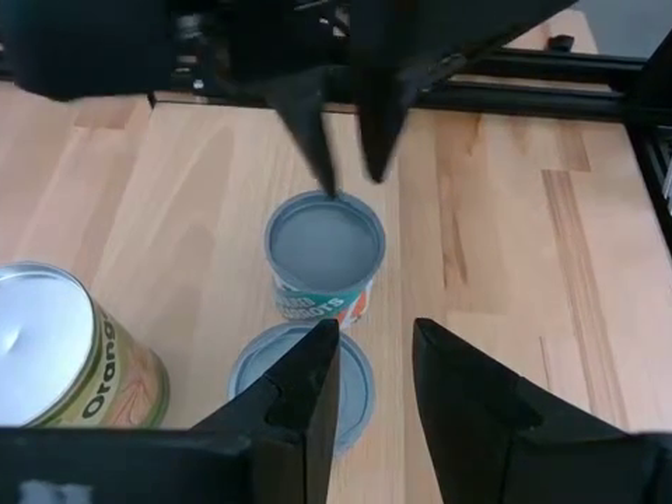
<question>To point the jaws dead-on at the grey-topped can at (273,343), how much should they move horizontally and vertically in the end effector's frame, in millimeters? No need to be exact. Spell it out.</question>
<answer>Left: thirty-eight millimetres, then down: fifty-eight millimetres</answer>
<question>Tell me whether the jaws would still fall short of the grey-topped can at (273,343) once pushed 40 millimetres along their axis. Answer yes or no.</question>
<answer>Yes</answer>
